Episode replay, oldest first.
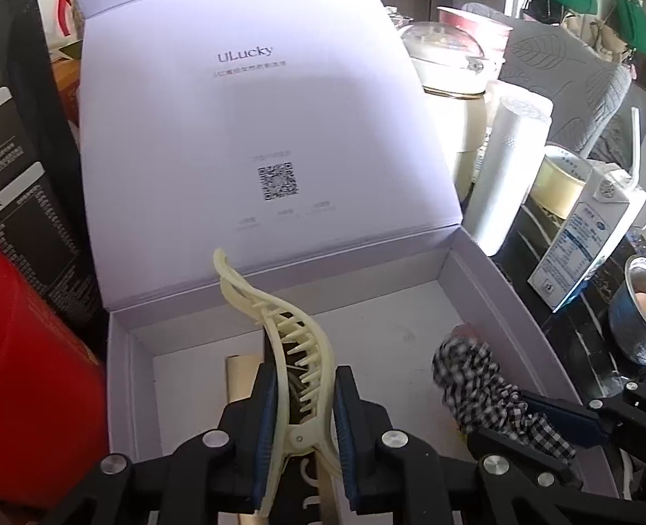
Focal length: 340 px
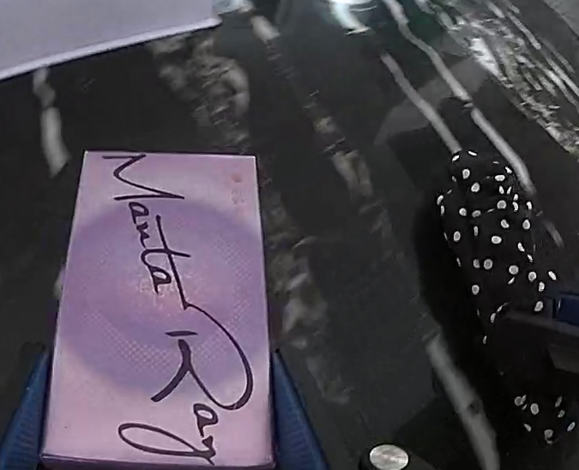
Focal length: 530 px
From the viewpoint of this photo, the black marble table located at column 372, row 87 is 0.218 m away.
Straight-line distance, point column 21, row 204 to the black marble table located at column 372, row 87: 0.148 m.
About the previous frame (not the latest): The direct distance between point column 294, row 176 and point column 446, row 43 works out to 0.161 m.
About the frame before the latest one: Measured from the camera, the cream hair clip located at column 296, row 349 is 0.116 m away.
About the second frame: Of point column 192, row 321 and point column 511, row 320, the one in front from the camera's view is point column 192, row 321.
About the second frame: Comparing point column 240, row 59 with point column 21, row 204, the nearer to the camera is point column 21, row 204.
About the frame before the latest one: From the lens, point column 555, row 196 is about 0.308 m away.
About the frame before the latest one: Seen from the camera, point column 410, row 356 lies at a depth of 0.204 m.
